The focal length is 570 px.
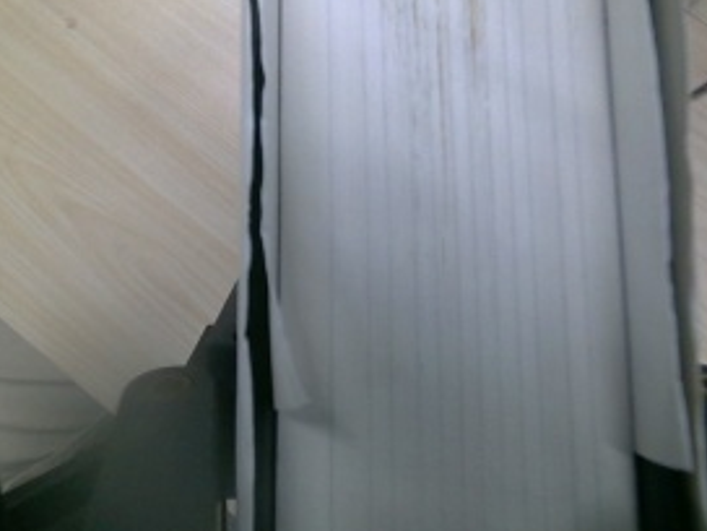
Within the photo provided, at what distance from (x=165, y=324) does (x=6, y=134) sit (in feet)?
0.451

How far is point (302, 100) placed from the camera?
0.072m

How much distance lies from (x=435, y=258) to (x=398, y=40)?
0.094 ft

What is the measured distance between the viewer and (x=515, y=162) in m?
0.071

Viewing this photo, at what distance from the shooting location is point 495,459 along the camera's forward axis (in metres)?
0.069

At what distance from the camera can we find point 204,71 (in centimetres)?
29.8

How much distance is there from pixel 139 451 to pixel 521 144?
5.9 cm

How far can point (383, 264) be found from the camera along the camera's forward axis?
7.0 centimetres

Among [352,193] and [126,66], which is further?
[126,66]

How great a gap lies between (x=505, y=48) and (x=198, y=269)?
0.819ft

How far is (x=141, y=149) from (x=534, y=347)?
0.277m

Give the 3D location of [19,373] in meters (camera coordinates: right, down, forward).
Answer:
(-0.226, 0.073, 0.381)

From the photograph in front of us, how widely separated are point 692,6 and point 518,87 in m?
0.274

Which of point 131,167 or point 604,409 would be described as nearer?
point 604,409

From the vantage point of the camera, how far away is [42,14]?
1.000 feet

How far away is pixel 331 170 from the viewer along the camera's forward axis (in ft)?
0.234

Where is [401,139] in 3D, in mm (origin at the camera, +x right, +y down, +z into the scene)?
(6, -16, 71)

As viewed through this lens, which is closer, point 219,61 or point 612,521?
point 612,521

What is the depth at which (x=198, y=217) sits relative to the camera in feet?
0.977

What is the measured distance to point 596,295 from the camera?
6.9 cm

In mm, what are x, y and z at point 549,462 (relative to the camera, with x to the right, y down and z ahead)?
(24, 24, 68)
